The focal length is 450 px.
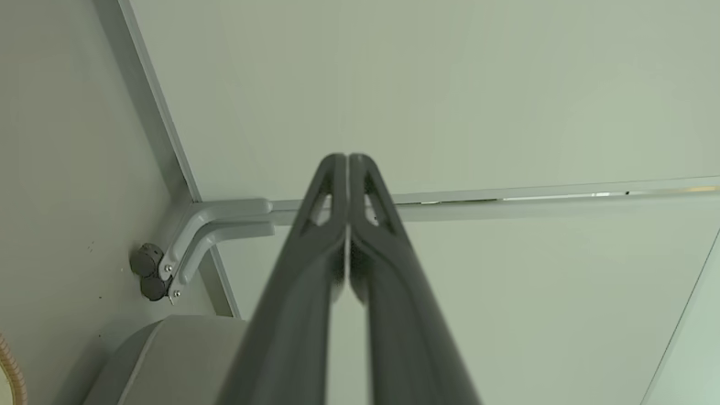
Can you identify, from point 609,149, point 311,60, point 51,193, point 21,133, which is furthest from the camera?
point 609,149

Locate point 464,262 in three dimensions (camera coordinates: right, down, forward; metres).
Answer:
(0.241, 0.135, 1.077)

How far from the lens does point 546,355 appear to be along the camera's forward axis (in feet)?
4.186

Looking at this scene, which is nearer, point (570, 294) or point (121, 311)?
point (121, 311)

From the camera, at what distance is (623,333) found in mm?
1211

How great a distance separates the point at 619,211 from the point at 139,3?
1.023m

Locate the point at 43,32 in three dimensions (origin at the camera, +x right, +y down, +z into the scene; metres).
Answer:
(-0.484, -0.257, 0.627)

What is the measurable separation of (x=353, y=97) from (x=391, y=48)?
0.118 metres

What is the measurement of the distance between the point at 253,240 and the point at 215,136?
0.918ft

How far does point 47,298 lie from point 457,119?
74.3cm

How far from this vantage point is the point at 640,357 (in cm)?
127.1

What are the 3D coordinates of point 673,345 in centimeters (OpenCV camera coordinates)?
(80.4, 36.5, 123.0)

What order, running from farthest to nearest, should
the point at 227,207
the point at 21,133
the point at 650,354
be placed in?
the point at 650,354 > the point at 227,207 > the point at 21,133

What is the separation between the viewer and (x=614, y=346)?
1.244 meters

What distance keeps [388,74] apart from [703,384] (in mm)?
1267

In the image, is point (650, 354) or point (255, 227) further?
point (650, 354)

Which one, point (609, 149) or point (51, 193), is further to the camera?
point (609, 149)

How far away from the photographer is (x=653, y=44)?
74.8cm

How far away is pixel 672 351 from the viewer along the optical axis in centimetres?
124.3

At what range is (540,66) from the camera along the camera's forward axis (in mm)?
782

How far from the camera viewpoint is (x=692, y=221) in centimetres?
98.4

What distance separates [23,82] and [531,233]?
0.983m

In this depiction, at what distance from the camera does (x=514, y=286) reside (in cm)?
111.9
